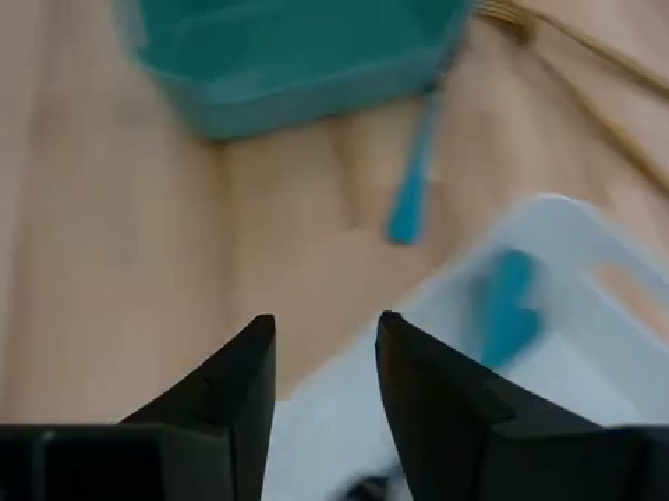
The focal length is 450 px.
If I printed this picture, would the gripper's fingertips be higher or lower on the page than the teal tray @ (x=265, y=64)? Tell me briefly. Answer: The gripper's fingertips are lower in the picture.
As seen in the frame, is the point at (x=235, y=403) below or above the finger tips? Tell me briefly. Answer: In the frame, the point at (x=235, y=403) is below the finger tips.
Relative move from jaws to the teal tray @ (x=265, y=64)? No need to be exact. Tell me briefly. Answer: You'd move 3cm to the left, 7cm up and 25cm forward.
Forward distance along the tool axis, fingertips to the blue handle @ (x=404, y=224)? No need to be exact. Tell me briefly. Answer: Approx. 16cm.
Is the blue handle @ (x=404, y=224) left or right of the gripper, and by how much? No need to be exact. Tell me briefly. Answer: Around 6cm to the right.
